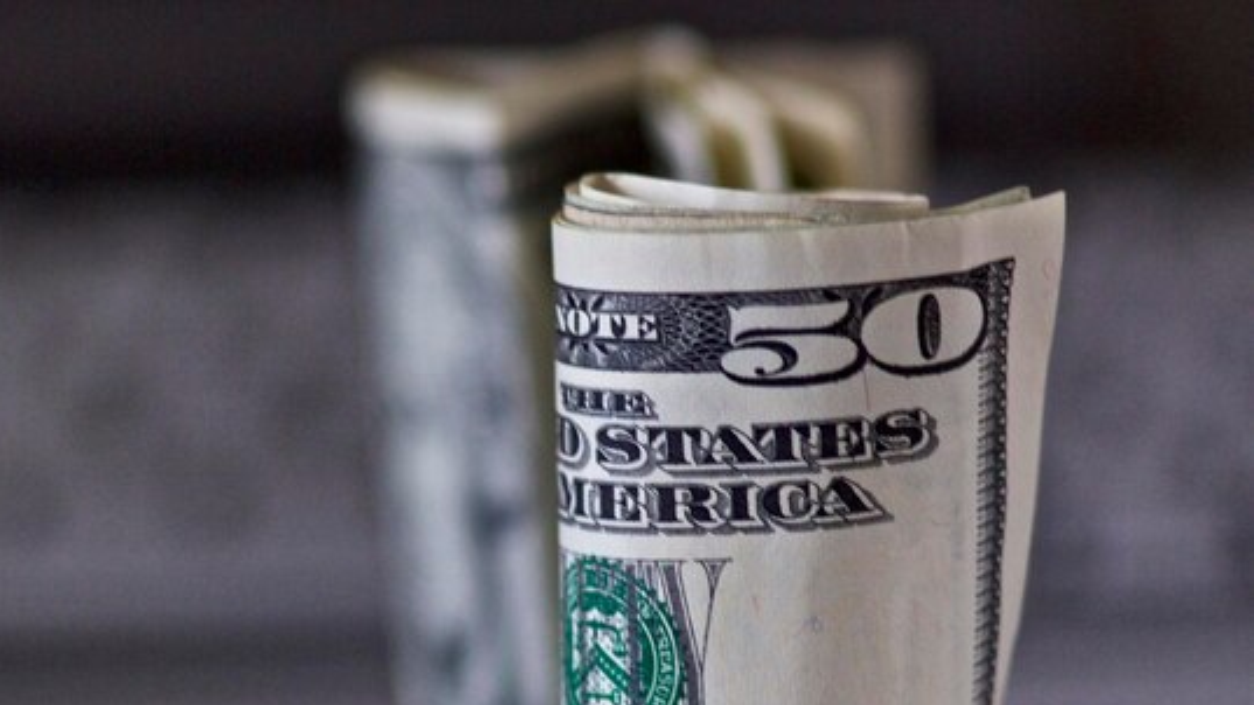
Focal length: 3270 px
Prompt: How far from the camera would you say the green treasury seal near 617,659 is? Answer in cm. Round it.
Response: around 25 cm

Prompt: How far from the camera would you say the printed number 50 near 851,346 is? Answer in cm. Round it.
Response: around 25 cm

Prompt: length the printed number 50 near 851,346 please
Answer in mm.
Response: around 20 mm

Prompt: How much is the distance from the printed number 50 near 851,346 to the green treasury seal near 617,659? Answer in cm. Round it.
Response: around 3 cm

